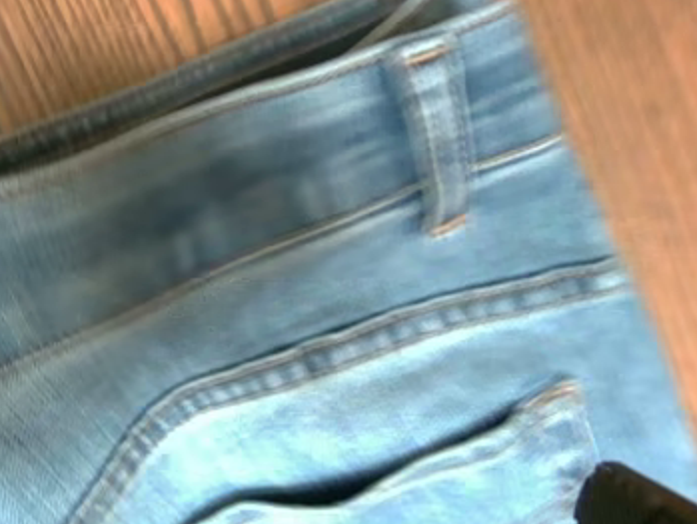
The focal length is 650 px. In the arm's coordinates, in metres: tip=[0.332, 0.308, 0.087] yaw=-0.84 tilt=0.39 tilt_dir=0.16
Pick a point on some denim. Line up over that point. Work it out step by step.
Denim: pixel (248, 317)
Going straight down, the gripper lands at: (198, 326)
Offset right in the image ≈ 0.015 m
Offset up in the image ≈ 0.003 m
Image right, in the arm's axes = (cos(yaw), sin(yaw)) = (cos(-0.84), sin(-0.84)) = (0.667, -0.745)
Image up, in the arm's axes = (-sin(yaw), cos(yaw)) = (0.745, 0.667)
Move = offset right * image right + offset up * image up = 0.015 * (0.667, -0.745) + 0.003 * (0.745, 0.667) = (0.012, -0.009) m
Target = tip + move = (0.332, 0.308) + (0.012, -0.009) = (0.344, 0.299) m
Length of the move = sqrt(0.012^2 + (-0.009)^2) = 0.015 m
Lined up before the move (within 0.02 m)? 0.015 < 0.02, so yes
